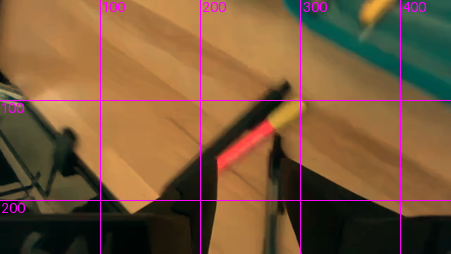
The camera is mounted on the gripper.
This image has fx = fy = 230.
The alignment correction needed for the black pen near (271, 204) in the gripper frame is 2.1 cm to the right and 5.1 cm down.
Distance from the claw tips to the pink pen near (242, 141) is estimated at 5.5 cm.
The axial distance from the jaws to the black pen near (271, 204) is 3.6 cm.
